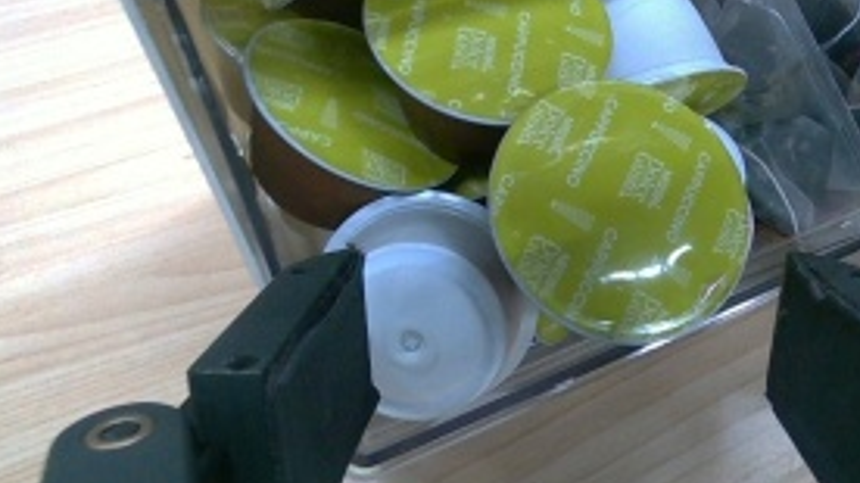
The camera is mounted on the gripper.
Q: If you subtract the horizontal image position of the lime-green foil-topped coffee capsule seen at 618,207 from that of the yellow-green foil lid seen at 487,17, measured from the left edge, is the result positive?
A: No
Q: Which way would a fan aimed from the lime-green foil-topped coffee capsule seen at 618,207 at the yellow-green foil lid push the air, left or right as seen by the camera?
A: Left
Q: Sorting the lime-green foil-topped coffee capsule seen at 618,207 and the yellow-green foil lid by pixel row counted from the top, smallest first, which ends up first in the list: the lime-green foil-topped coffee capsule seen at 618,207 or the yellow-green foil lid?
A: The yellow-green foil lid
